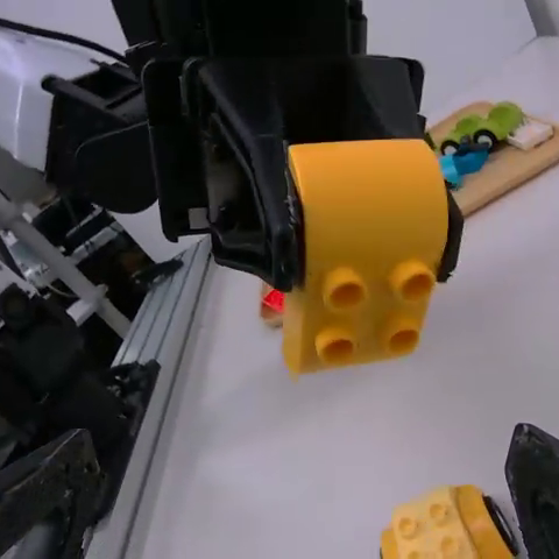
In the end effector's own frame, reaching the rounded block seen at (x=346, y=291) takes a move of 9 millimeters to the right, 29 millimeters up and 18 millimeters forward.
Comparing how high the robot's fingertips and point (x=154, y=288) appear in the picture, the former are lower.
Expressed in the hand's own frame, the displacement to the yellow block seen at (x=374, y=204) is 14 millimeters to the right, 47 millimeters up and 20 millimeters forward.
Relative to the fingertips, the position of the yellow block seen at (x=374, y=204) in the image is higher.
